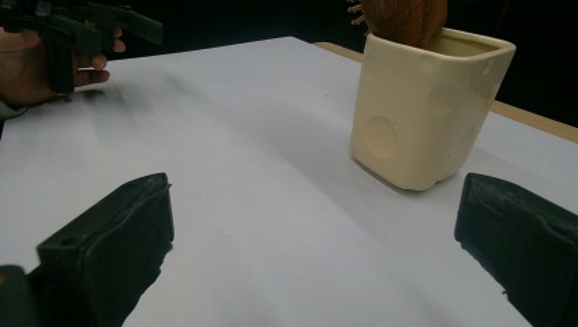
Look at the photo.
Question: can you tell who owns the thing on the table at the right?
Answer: No, the photo doesn't show who it belongs to.

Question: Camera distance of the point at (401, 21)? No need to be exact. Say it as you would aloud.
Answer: eight inches

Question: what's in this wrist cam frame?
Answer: A cream pot-like container with a brown object in it stands on a white table between two dark gripper jaws, with a hand holding a dark device at the upper left.

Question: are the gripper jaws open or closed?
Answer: They're open, with a wide gap between them.

